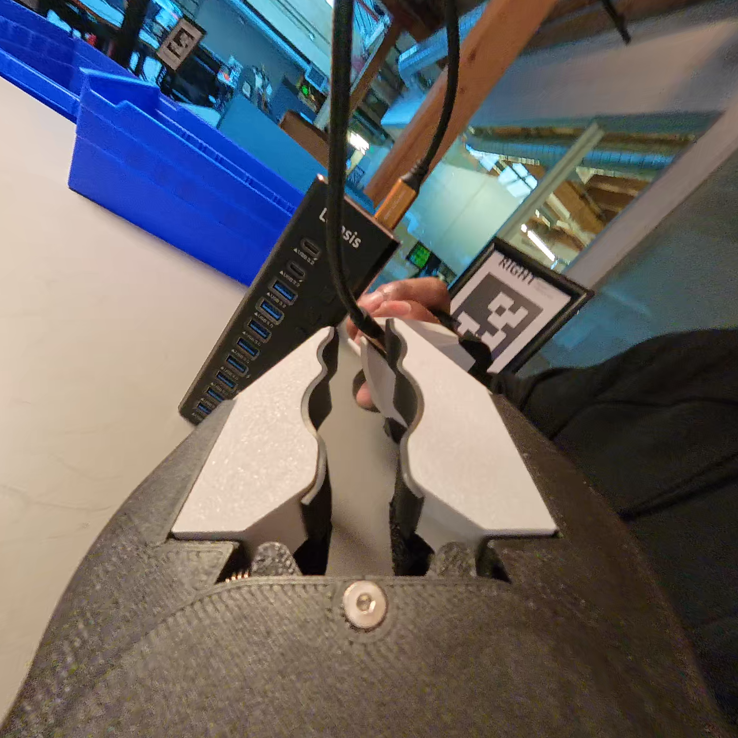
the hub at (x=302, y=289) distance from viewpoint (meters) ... 0.18
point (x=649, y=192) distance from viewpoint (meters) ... 1.98
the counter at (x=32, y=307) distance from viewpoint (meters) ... 0.21
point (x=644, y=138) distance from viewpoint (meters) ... 2.95
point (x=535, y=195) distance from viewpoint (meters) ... 2.84
